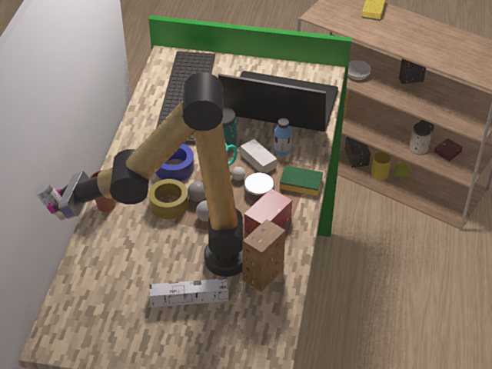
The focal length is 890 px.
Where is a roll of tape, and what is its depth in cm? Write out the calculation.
Location: (168, 190)
Edges: (149, 199), (187, 199)
Apparent size = 187 - 149 = 38 px
True size ≈ 10.4 cm
Depth = focal length × true size / apparent size = 890 × 10.4 / 38 = 243.6 cm
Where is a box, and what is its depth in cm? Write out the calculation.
Location: (188, 292)
Edges: (150, 295), (227, 289)
Apparent size = √((227 - 150)² + (295 - 289)²) = 77 px
True size ≈ 19.1 cm
Depth = focal length × true size / apparent size = 890 × 19.1 / 77 = 220.8 cm
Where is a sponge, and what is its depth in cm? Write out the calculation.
Location: (300, 180)
Edges: (281, 176), (320, 184)
Apparent size = √((320 - 281)² + (184 - 176)²) = 40 px
True size ≈ 11.2 cm
Depth = focal length × true size / apparent size = 890 × 11.2 / 40 = 249.2 cm
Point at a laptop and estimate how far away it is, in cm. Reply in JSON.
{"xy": [279, 99], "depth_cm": 258.8}
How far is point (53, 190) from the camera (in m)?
2.13
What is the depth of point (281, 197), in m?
2.39
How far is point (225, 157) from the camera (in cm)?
204.3
